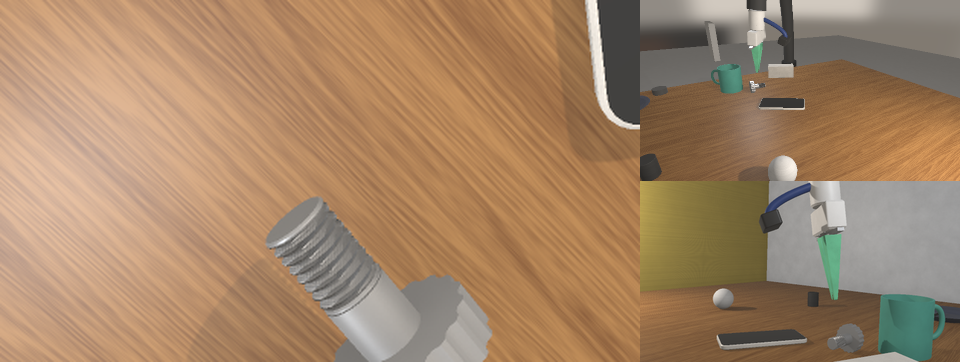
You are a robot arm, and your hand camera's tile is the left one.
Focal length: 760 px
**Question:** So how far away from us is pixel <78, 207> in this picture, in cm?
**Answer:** The depth is 24.4 cm.

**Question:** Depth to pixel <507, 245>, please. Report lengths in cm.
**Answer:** I'd estimate 22.4 cm.

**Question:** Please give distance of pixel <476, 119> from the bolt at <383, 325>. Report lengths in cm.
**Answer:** Estimated: 6.2 cm.

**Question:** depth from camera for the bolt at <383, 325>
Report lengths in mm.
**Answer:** Roughly 204 mm from the viewpoint.

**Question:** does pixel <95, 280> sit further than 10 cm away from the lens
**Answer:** yes

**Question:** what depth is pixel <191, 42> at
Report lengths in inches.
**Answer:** About 8.5 in.

